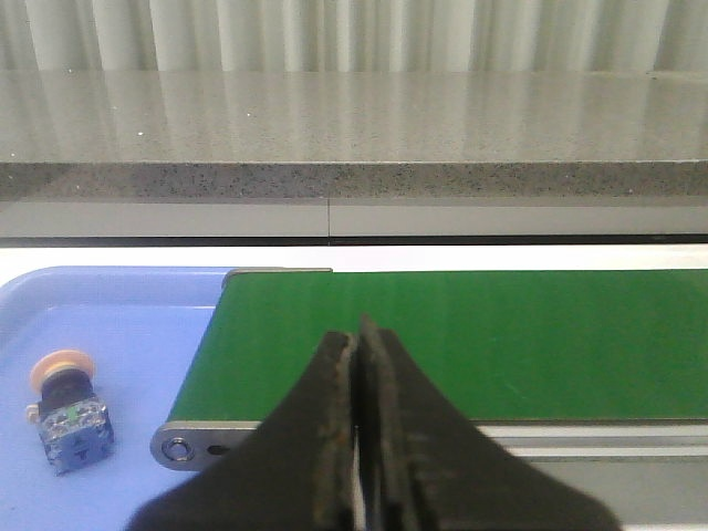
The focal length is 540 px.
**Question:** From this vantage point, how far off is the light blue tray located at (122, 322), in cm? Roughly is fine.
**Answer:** 46cm

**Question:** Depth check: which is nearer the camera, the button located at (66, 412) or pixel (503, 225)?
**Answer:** The button located at (66, 412)

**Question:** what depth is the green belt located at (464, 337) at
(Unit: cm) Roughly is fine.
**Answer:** 33cm

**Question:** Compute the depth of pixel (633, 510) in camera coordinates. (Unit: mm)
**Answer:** 293mm

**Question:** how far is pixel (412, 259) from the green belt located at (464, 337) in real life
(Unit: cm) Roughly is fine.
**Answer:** 24cm

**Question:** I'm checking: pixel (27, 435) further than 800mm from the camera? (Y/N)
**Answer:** N

